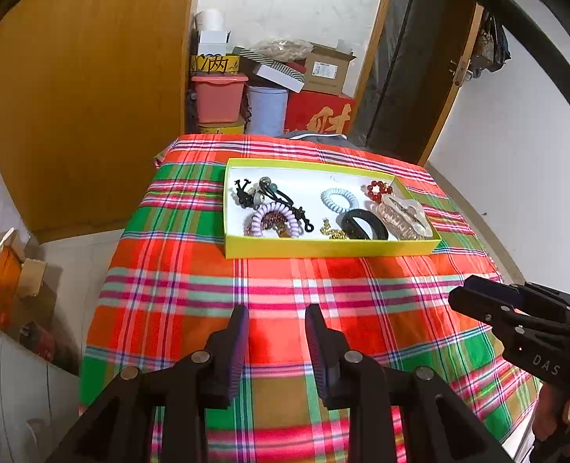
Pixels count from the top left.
Q: Quick one: how much further out is the doorway at column 407, row 92 than the yellow-rimmed white tray at column 333, row 247? I need it in millimetres. Just the number.
A: 1316
Q: Would you say the point at column 388, row 223 is behind the plaid-covered table at column 282, row 288, depth-wise, from the camera's view? Yes or no?
A: yes
Q: Give an estimate of the distance between the yellow-rimmed white tray at column 333, row 247 and the plaid-covered table at column 282, row 288. I need it in millimetres. Just the number.
A: 68
Q: Can you tell me which is farther away, the point at column 413, row 125 or the point at column 184, row 151?
A: point at column 413, row 125
Q: Check whether the distance from the camera to the point at column 384, row 150 exceeds 4000 millimeters. Yes or no?
A: no
Q: Do you think the point at column 151, row 90 or the point at column 456, row 351 is closer to the camera?
A: point at column 456, row 351
Q: I want to know how far the point at column 133, row 362 is from the camera. I need it in millimetres. Just the number.
A: 143
